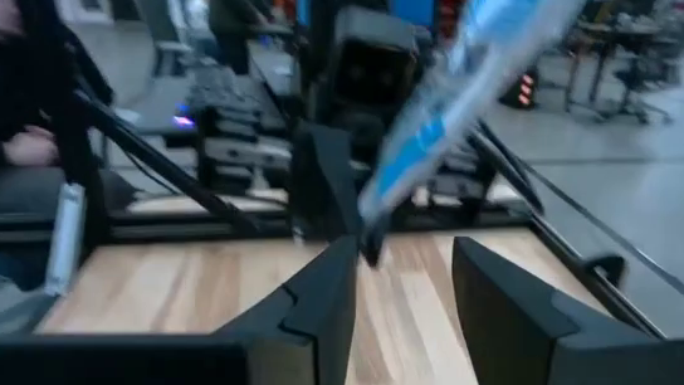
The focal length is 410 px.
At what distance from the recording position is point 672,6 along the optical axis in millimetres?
4348

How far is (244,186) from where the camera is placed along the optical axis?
254 mm

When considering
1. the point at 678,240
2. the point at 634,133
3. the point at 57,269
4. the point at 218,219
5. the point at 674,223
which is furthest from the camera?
the point at 634,133

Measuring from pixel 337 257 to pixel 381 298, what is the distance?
0.49m

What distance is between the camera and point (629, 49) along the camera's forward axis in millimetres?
4145

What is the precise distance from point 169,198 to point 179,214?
0.10 metres

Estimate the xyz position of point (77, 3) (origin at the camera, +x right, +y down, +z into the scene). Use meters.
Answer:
(-2.977, -2.135, 4.697)

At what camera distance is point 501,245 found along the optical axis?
0.68 m

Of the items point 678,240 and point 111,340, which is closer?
point 111,340

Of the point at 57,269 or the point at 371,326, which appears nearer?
the point at 371,326

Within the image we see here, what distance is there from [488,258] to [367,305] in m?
0.48

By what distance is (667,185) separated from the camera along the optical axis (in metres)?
2.94

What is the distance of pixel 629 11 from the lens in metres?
4.11

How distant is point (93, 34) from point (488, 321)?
19.102 ft

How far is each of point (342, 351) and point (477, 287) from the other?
3.1cm

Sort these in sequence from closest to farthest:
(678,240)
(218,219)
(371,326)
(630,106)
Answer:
(371,326) → (218,219) → (678,240) → (630,106)

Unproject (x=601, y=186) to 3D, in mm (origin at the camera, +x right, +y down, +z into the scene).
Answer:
(1924, -41, 2898)

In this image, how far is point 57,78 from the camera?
0.54 meters

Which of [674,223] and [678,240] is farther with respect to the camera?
[674,223]

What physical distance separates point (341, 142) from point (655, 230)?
2.90 meters

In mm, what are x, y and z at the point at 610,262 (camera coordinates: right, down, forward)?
(403, 105, 588)

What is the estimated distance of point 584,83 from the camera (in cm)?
494.1

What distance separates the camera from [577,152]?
348.7cm
